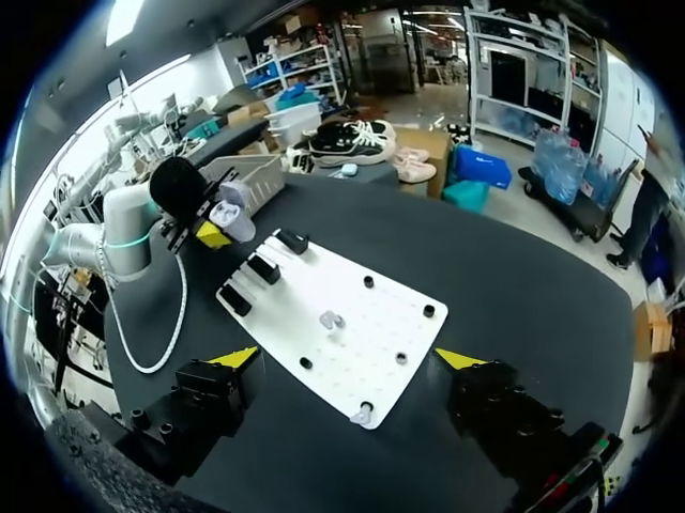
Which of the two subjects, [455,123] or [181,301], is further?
[455,123]

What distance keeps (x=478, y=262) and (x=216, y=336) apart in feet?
1.264

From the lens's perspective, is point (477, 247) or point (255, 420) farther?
point (477, 247)

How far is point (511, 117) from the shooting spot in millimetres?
1717

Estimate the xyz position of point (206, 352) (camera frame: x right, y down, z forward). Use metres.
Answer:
(-0.205, 0.122, 0.265)

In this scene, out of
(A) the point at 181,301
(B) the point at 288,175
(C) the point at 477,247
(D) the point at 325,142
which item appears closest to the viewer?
(C) the point at 477,247

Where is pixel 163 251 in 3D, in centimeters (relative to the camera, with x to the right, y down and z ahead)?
(-49.7, -4.5, 46.0)

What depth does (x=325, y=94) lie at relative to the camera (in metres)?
2.855

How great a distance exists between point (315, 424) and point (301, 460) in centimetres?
4.7

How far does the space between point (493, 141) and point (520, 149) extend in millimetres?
371

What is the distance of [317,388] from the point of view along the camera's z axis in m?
0.211

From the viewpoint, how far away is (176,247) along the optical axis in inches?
8.85

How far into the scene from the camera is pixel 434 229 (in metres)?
0.322

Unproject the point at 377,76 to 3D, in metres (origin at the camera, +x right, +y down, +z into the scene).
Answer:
(0.655, -4.197, 3.567)

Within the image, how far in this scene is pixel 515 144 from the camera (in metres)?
1.932

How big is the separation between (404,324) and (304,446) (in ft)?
0.574

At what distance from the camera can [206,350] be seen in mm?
267

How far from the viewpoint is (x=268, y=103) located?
2098 mm

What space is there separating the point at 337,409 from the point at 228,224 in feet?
0.698

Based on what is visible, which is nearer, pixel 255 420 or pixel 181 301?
pixel 255 420

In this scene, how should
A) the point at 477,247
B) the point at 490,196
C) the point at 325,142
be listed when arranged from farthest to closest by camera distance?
1. the point at 490,196
2. the point at 325,142
3. the point at 477,247

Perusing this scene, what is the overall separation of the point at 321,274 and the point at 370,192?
20.0 centimetres

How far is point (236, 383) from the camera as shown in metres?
0.068
